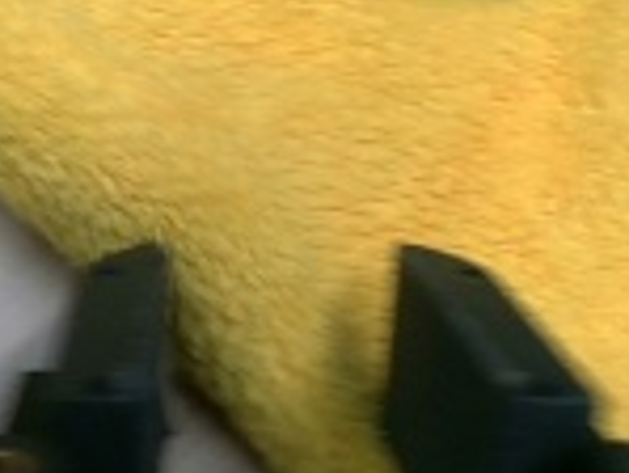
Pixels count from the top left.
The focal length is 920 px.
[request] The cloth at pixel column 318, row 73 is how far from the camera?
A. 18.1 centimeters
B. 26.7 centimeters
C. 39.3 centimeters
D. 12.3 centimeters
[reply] D. 12.3 centimeters
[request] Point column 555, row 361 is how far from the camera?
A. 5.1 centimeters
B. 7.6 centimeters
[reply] B. 7.6 centimeters
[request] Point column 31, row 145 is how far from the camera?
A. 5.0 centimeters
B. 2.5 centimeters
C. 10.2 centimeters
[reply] C. 10.2 centimeters
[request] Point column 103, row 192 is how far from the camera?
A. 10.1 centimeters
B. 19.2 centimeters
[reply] A. 10.1 centimeters
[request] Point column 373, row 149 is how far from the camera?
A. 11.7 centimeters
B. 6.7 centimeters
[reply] A. 11.7 centimeters
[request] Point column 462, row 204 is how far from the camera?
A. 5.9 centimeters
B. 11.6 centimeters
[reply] B. 11.6 centimeters
